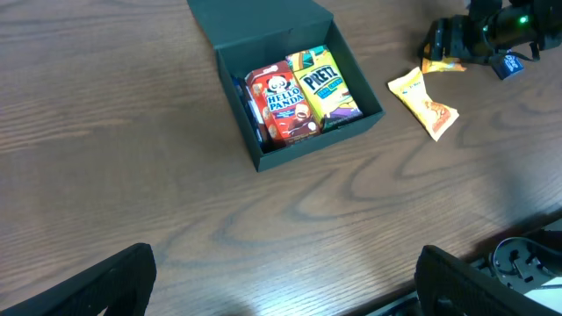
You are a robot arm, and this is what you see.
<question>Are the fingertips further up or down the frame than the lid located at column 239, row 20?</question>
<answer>down</answer>
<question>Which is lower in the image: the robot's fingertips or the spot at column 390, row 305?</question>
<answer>the spot at column 390, row 305</answer>
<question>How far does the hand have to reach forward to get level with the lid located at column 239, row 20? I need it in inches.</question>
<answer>17.0</answer>
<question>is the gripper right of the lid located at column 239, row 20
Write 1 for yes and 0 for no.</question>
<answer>1</answer>
